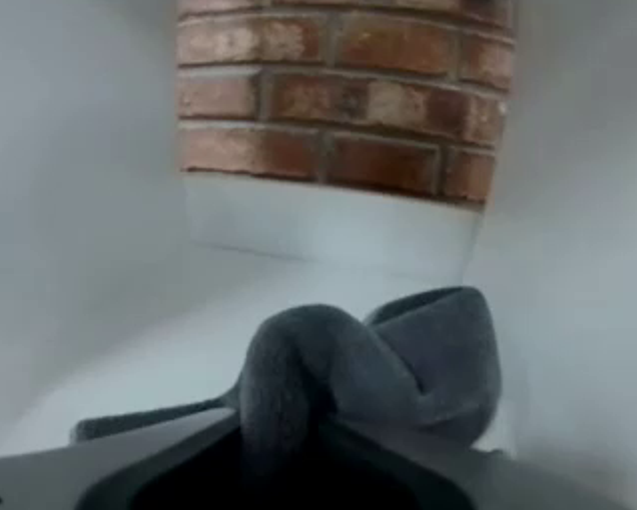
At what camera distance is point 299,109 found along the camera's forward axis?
296 millimetres

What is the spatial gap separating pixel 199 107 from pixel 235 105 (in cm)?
4.4

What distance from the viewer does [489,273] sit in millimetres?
200

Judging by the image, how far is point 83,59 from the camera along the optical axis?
127 mm

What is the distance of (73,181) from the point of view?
142 mm

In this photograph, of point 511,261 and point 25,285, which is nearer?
point 25,285

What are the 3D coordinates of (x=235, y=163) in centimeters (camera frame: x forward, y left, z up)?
(33.0, 9.4, 10.6)

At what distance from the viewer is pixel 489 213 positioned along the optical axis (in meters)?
0.212

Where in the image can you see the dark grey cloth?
[407,361]

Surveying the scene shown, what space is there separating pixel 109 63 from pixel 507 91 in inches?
13.38

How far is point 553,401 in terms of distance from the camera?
0.106 metres

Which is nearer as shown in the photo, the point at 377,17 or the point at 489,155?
the point at 377,17

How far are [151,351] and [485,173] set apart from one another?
0.335 m

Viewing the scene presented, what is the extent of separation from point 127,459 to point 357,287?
205 millimetres

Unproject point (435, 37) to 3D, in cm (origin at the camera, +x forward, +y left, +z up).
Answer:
(24.8, -11.6, 20.9)

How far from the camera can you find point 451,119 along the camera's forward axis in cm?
27.8

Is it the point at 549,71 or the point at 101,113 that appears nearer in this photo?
the point at 549,71

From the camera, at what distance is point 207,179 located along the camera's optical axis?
0.258 meters
